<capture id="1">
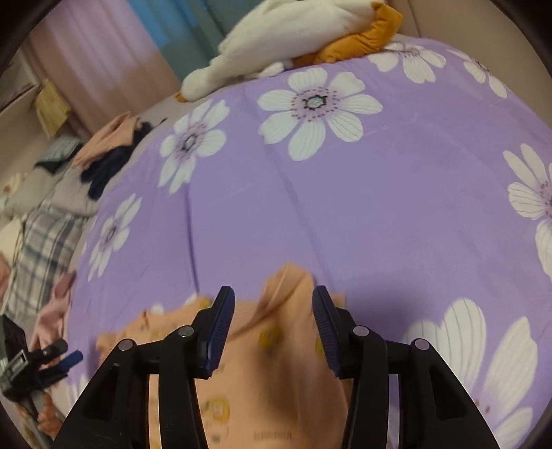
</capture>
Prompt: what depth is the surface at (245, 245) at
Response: ~250mm

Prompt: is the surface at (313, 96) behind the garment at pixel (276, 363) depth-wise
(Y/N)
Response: Y

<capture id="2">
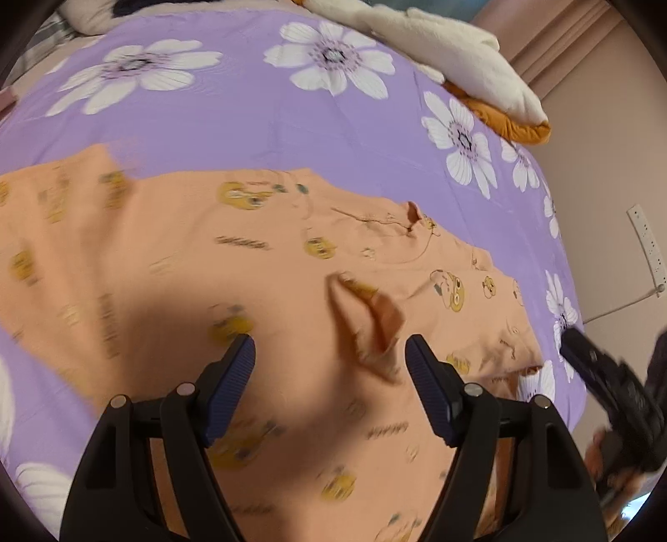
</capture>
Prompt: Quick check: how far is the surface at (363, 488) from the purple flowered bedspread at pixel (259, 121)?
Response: ~318mm

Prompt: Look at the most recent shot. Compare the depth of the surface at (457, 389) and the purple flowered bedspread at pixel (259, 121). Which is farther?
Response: the purple flowered bedspread at pixel (259, 121)

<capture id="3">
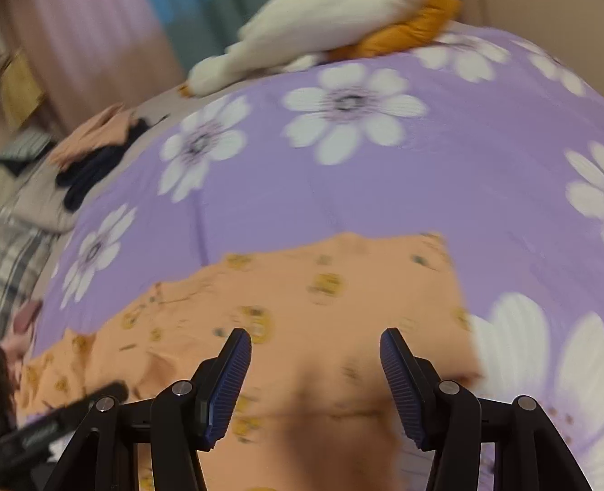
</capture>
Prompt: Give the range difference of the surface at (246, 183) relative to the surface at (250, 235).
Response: ~70mm

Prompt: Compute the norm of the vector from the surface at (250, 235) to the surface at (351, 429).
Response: ~235mm

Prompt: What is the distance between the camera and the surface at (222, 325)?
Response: ~248mm

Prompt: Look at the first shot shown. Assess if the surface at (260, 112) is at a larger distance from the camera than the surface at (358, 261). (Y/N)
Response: Y

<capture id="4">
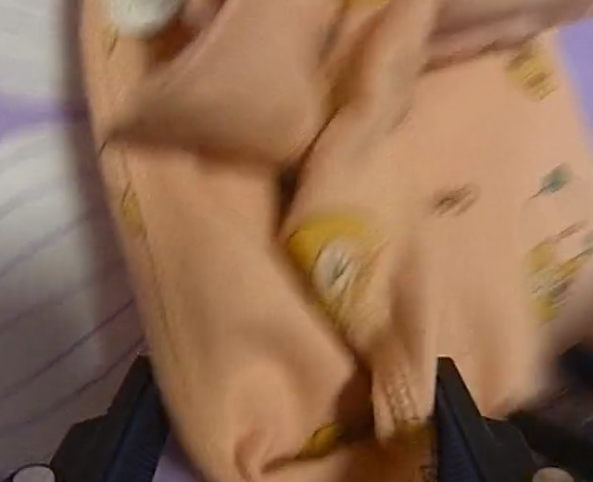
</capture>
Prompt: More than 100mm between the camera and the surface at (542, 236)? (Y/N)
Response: Y

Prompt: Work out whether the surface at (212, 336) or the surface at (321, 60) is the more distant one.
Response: the surface at (321, 60)

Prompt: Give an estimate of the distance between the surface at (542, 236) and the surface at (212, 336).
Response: ~117mm

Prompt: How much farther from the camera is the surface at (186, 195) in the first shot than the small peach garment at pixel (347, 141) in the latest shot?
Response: 238mm

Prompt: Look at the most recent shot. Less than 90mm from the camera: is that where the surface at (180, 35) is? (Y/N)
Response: N

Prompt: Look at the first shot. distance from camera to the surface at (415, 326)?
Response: ~136mm

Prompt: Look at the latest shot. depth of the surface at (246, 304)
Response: ~113mm

